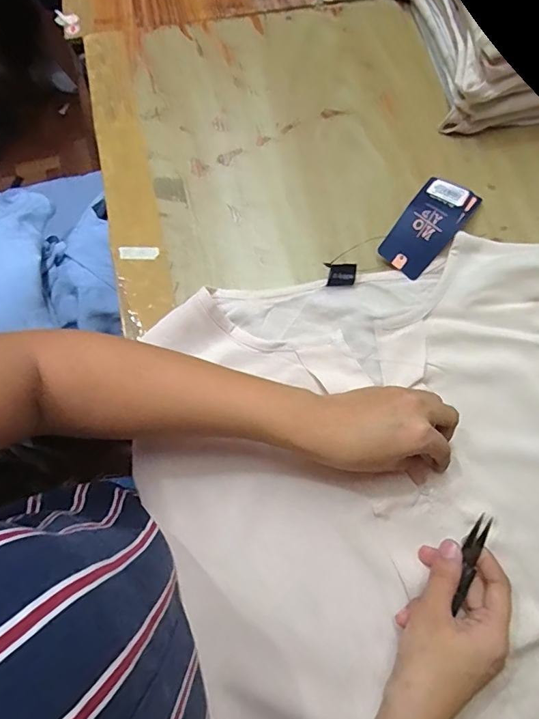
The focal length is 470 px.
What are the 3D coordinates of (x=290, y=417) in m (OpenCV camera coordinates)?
(0.015, 0.037, 0.313)

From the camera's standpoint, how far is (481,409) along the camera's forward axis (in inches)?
15.05

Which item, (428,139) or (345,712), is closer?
(345,712)

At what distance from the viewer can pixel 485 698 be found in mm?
331

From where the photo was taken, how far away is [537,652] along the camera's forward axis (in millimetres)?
334

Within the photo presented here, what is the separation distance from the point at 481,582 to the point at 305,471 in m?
0.143

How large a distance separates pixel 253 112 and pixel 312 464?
13.84 inches

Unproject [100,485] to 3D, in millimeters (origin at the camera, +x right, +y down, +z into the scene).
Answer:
(-135, 101, 400)

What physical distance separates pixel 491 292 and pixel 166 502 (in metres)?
0.320

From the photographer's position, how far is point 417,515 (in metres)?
0.363

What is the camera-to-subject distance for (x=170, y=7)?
0.527 metres

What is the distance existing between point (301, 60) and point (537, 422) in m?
0.425

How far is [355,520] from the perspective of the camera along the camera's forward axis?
1.193ft

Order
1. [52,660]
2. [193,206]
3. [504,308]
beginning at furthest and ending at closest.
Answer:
[193,206]
[504,308]
[52,660]

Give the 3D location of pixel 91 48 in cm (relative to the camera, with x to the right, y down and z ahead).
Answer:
(-18.5, -32.5, 49.1)

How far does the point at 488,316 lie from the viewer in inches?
15.76

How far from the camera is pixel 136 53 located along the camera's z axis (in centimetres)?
48.6

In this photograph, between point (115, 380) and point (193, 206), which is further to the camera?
point (193, 206)

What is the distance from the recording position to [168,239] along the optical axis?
0.433m

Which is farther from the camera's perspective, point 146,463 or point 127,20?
point 127,20

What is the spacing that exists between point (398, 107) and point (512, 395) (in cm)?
31.5

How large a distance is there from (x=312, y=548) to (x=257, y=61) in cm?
47.4

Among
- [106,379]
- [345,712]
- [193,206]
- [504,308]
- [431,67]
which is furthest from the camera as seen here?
[431,67]
